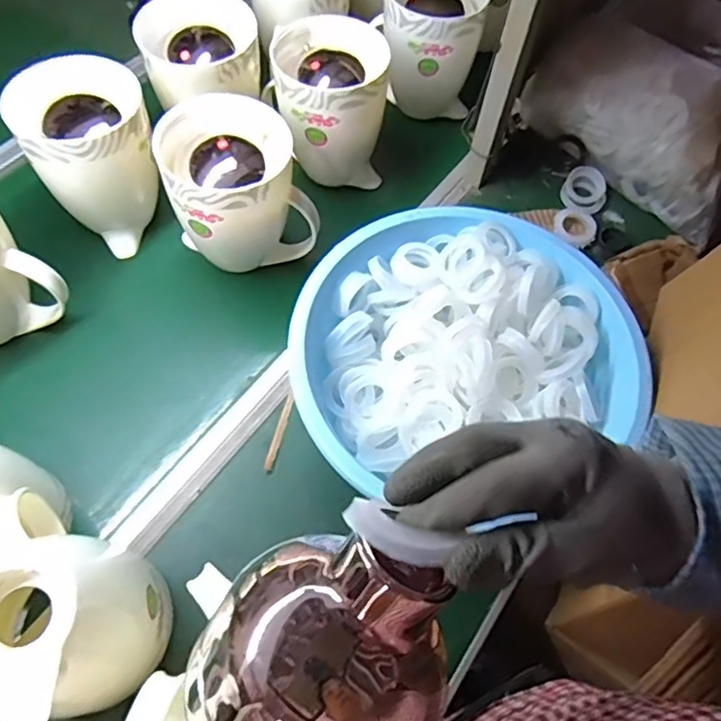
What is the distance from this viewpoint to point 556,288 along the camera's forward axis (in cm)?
68.8

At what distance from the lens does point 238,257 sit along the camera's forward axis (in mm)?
790

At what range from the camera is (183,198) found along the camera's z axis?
65.1 cm

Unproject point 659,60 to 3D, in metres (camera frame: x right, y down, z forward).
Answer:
(0.427, -0.428, 0.833)

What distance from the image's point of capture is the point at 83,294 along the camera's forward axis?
31.09 inches

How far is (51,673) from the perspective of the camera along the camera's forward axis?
16.56 inches

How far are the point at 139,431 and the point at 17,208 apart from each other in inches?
12.28

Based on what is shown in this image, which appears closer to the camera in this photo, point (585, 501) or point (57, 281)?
point (585, 501)

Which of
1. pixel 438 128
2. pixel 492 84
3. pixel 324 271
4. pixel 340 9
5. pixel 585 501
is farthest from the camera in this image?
pixel 438 128

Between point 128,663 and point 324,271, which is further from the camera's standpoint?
point 324,271

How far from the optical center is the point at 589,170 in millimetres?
906

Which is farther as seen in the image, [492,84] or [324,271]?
[492,84]

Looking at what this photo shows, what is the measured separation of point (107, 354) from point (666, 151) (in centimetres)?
82.2

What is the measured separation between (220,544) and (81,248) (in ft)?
1.482

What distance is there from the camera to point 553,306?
0.658 metres

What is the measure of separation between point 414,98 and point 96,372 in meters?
0.650

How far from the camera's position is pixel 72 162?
679mm

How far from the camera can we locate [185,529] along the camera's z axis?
637 millimetres

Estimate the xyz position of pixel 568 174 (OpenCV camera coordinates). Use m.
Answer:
(0.323, -0.289, 0.909)

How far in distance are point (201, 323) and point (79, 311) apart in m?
0.156

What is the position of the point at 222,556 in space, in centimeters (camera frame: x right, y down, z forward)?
(-14.6, 20.7, 63.0)

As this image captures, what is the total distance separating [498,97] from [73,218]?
584mm

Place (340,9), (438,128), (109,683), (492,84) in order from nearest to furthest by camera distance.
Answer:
(109,683), (492,84), (340,9), (438,128)
